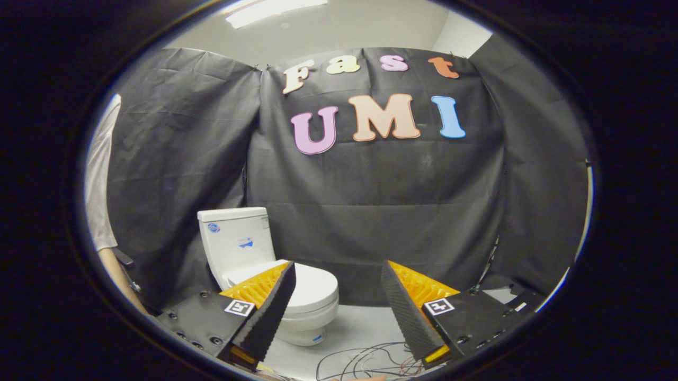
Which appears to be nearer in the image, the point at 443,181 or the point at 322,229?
the point at 443,181

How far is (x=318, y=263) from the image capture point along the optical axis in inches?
36.34

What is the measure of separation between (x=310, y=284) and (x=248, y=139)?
1008 millimetres

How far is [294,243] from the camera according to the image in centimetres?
94.8

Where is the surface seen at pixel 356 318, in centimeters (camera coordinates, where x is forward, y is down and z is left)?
(72.9, 76.3, -7.0)

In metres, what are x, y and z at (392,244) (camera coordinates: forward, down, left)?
(0.834, 0.274, -0.249)

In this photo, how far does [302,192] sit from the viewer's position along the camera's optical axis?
3.031 feet

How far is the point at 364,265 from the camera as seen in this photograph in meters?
0.868

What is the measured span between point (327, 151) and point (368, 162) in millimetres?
227

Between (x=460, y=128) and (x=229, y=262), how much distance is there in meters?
1.327

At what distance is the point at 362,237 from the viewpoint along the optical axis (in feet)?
2.830

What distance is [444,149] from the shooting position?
0.738m

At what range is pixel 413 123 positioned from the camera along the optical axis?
747mm

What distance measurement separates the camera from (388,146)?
79.4 cm

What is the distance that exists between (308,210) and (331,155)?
35.8 centimetres

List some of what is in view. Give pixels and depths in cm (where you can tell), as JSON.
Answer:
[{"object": "bright light strip", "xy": [270, 9]}, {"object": "light floor", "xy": [360, 323], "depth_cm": 67.9}, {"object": "black cloth wall", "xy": [371, 201], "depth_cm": 84.6}]

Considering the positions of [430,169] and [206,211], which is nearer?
[206,211]

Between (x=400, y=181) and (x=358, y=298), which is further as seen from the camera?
(x=358, y=298)
